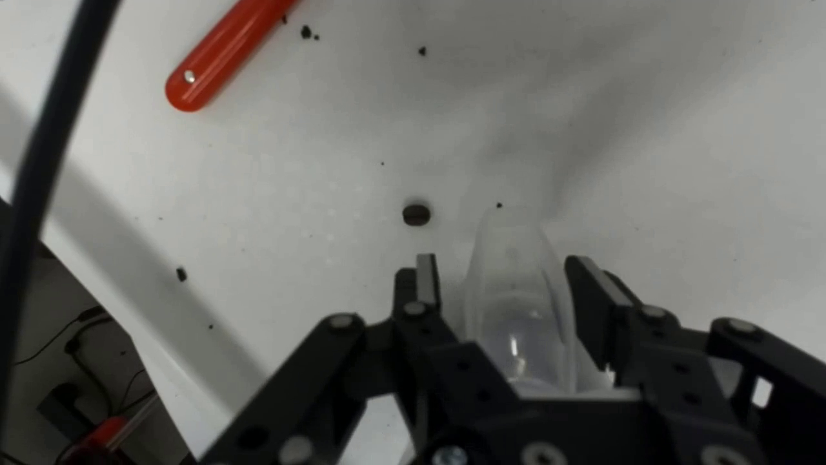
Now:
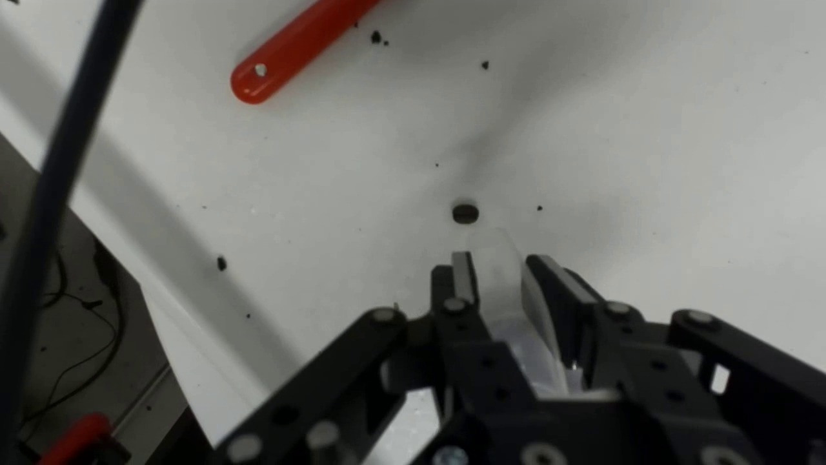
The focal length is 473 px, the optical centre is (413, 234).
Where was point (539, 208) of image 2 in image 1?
[499, 205]
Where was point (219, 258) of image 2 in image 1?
[179, 269]
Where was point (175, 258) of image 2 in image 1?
[133, 270]
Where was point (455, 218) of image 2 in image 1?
[406, 220]
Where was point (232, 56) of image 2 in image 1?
[169, 63]
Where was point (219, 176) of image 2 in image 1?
[169, 187]
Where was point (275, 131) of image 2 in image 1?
[217, 138]
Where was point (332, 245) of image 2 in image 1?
[284, 252]
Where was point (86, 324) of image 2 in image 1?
hidden
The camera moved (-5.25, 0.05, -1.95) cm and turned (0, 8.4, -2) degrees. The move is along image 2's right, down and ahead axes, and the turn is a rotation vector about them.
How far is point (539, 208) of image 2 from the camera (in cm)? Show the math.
Match in image 1: (499, 205)
Lens distortion: small
Corrected for the turn = (499, 205) rotated by (0, -8.4, 2) degrees = (430, 207)
Parallax in x = 430 - 539 = -109 px
Pixels from centre = 430 - 413 = 17 px
Depth = (focal length × move right - pixels from centre × move ahead) / parallax = (473 × (-5.25) - 17 × (-1.95)) / (-109) = (-2483.25 - (-33.15)) / (-109) = -2450.1 / (-109) = 22.5 cm
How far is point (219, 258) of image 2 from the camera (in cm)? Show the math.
Match in image 1: (179, 269)
Lens distortion: small
Corrected for the turn = (179, 269) rotated by (0, -8.4, 2) degrees = (84, 262)
Parallax in x = 84 - 219 = -135 px
Pixels from centre = 84 - 413 = -329 px
Depth = (focal length × move right - pixels from centre × move ahead) / parallax = (473 × (-5.25) - (-329) × (-1.95)) / (-135) = (-2483.25 - 641.55) / (-135) = -3124.8 / (-135) = 23.1 cm
